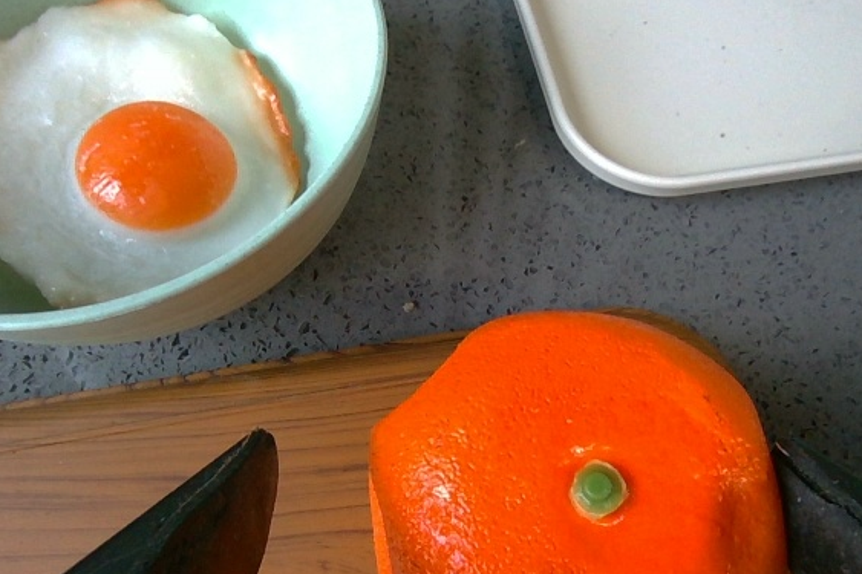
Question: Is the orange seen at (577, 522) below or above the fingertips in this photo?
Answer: The orange seen at (577, 522) appears below the fingertips in the photo.

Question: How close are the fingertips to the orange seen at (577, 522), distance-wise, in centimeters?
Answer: 2.0 centimeters.

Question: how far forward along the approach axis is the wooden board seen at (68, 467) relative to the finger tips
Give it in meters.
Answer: 0.026 meters ahead.

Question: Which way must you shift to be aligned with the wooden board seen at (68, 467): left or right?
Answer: Hmm, left.

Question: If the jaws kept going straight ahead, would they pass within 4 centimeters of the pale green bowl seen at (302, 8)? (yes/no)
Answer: no

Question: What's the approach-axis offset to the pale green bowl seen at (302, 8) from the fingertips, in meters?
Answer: I'd say 0.109 meters.

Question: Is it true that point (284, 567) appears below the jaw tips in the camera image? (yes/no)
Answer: Yes.

